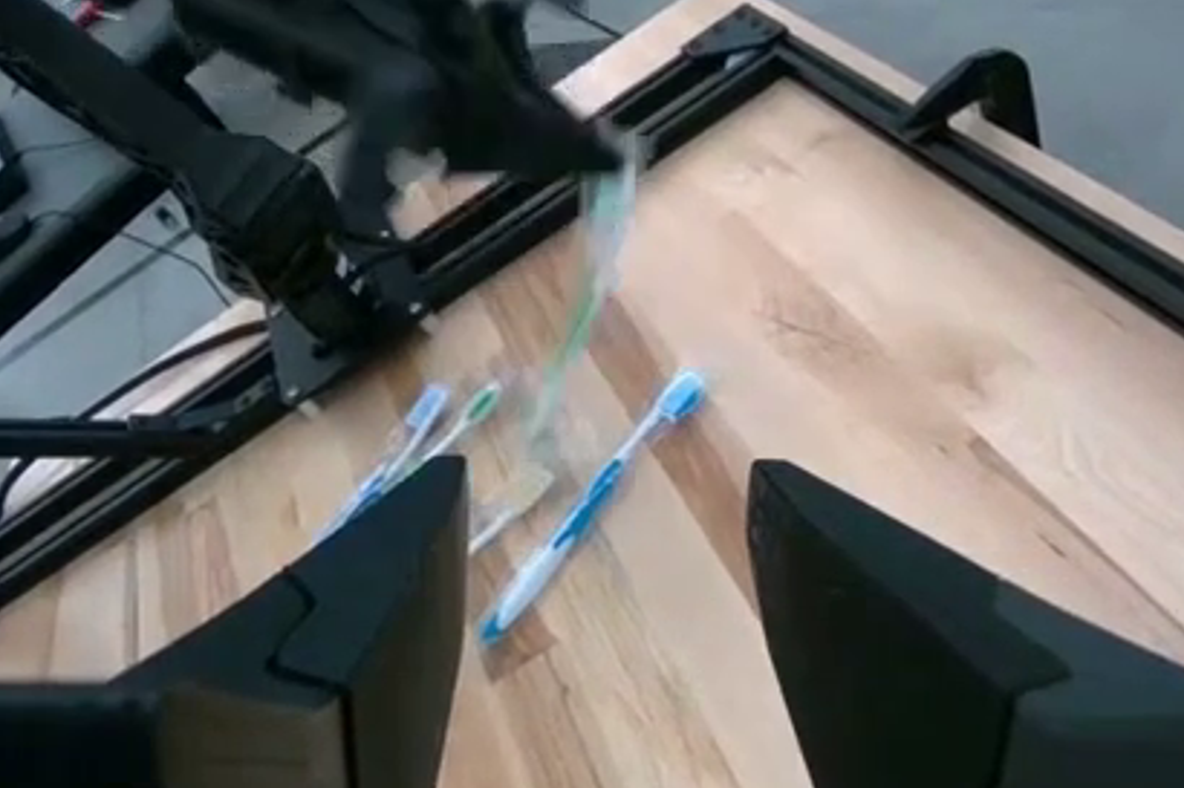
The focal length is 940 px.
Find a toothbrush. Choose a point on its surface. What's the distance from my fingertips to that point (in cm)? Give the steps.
Where the fingertips would meet: pixel (611, 494), depth ≈ 10.9 cm
Toothbrush: pixel (682, 394), depth ≈ 51.7 cm
Forward = object depth - fingertip depth = 51.7 - 10.9 = 40.8 cm
Right of the fingertips ≈ 7.9 cm
Down from the fingertips ≈ 1.4 cm
Straight-line distance = sqrt(forward^2 + right^2 + down^2) = sqrt(40.8^2 + 7.9^2 + 1.4^2) = 41.6 cm
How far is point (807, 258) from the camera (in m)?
0.550
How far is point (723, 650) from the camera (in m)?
0.423
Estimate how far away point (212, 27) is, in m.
0.398
